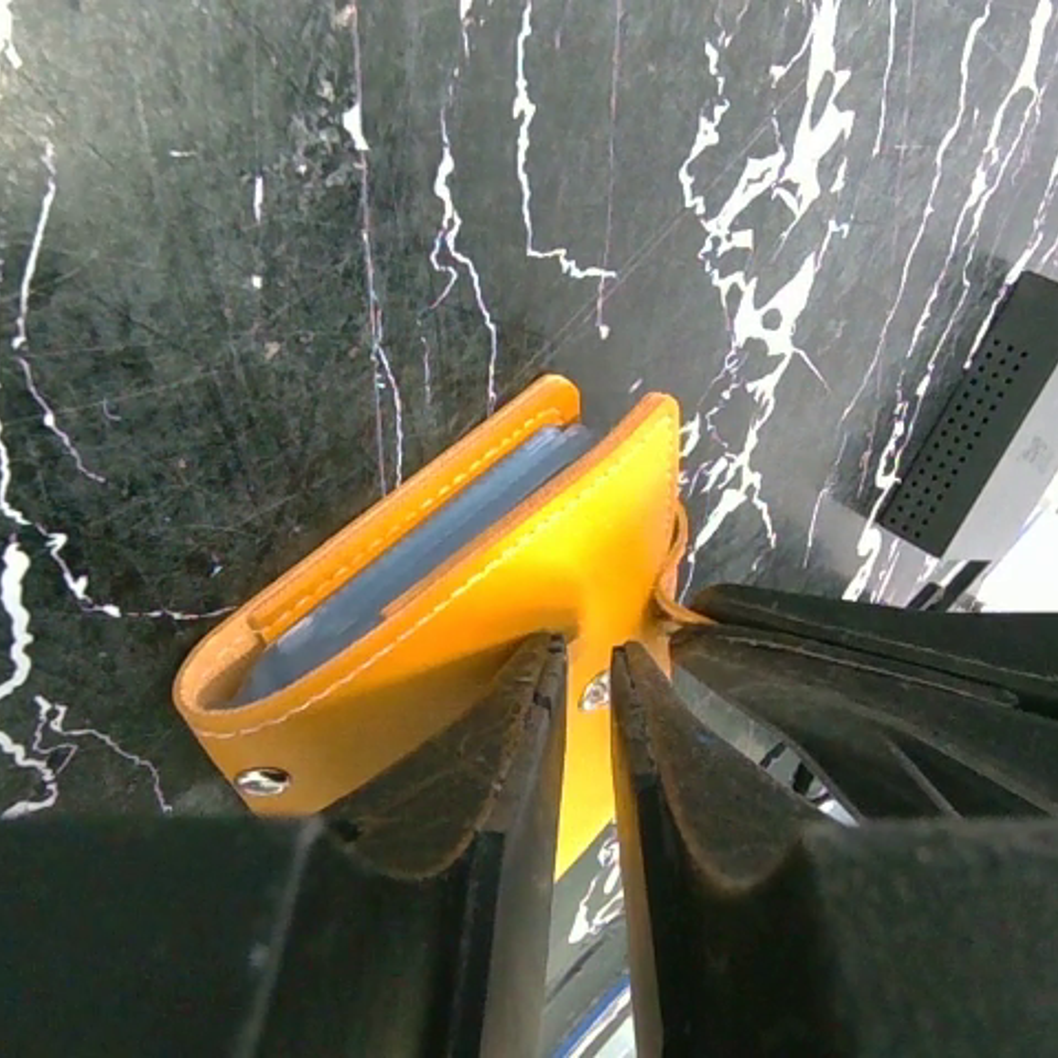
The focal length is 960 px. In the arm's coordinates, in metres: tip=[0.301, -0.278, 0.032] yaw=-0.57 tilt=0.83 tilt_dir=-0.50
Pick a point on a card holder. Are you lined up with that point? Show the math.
Card holder: at (406, 607)
Going straight down, the gripper lands at: (572, 645)
Error right in the picture ≈ -0.025 m
Error up in the picture ≈ 0.030 m
Picture right, in the arm's axes = (cos(yaw), sin(yaw)) = (cos(-0.57), sin(-0.57)) = (0.842, -0.540)
Picture up, in the arm's axes = (-sin(yaw), cos(yaw)) = (0.540, 0.842)
Move = error right × picture right + error up × picture up = -0.025 × (0.842, -0.540) + 0.030 × (0.540, 0.842) = (-0.005, 0.039) m
Target = tip + move = (0.301, -0.278) + (-0.005, 0.039) = (0.296, -0.239) m
Distance to move = √((-0.005)² + 0.039²) = 0.039 m
Lined up (within 0.02 m)? 0.039 ≥ 0.02, so no
